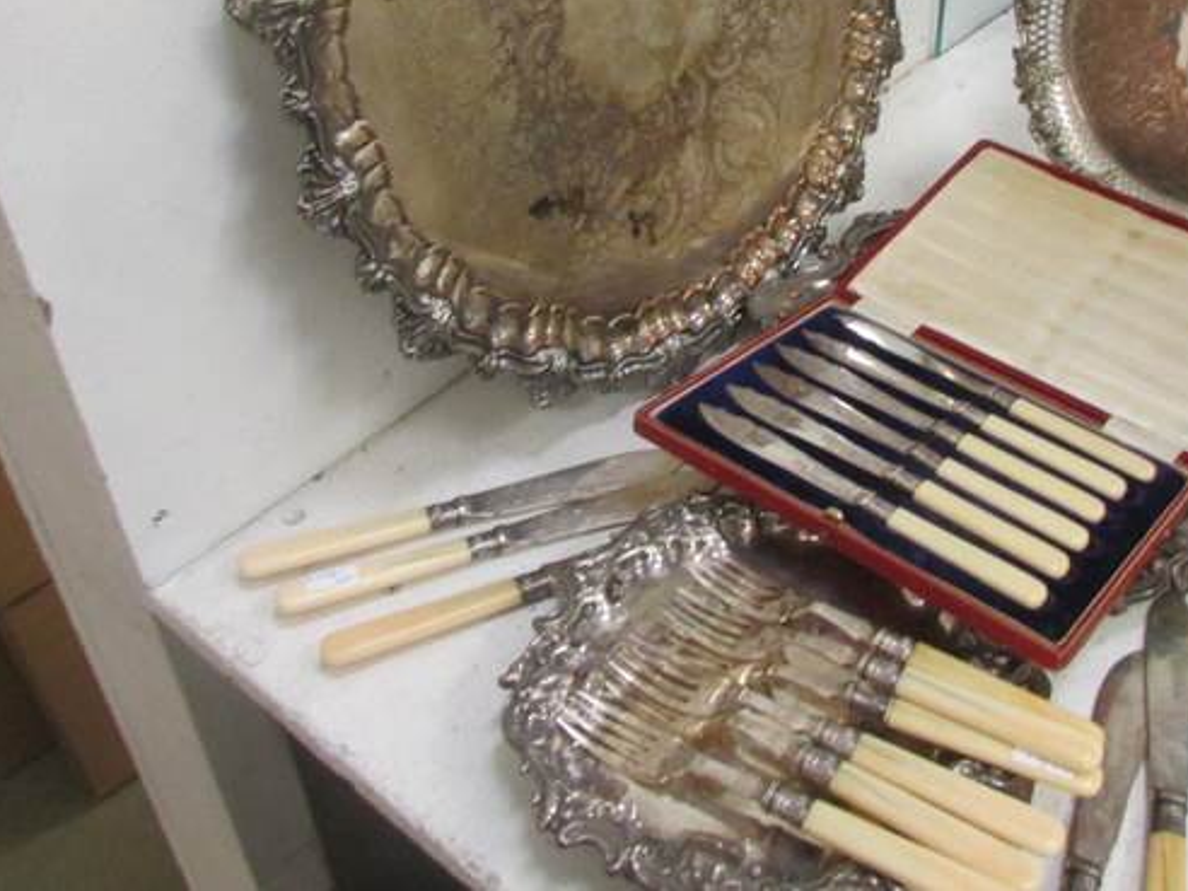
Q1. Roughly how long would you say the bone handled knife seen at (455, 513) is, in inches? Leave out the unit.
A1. 7.7

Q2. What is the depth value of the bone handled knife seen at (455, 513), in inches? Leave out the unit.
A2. 31.3

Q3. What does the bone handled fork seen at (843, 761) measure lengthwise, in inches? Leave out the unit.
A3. 6.9

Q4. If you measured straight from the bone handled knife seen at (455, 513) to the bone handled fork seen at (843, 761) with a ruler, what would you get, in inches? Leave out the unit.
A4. 8.7

